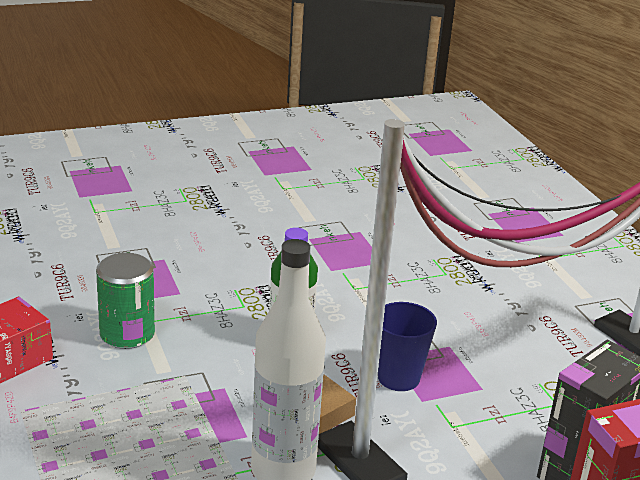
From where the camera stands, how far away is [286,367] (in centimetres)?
114.5

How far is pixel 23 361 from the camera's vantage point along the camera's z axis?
1377mm

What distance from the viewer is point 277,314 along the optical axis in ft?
3.736

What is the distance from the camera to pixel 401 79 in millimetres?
3061

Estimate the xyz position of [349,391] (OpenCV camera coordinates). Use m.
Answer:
(0.038, 0.195, 1.393)

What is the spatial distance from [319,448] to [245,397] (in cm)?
13.2

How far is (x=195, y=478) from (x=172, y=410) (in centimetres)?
12.4

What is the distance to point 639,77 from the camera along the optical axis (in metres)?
3.358

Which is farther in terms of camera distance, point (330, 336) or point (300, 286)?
point (330, 336)

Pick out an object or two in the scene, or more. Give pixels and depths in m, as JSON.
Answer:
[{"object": "can", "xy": [125, 300], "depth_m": 1.398}]

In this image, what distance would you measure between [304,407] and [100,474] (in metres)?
0.256

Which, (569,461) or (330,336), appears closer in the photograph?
(569,461)

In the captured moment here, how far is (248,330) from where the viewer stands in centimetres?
149.4

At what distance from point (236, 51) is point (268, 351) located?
3.878 meters

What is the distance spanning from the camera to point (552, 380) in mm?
1439

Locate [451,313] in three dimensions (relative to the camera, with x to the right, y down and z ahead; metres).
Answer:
(0.190, 0.106, 1.560)

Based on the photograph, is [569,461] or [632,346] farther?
[632,346]

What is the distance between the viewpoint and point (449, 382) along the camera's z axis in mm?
1422
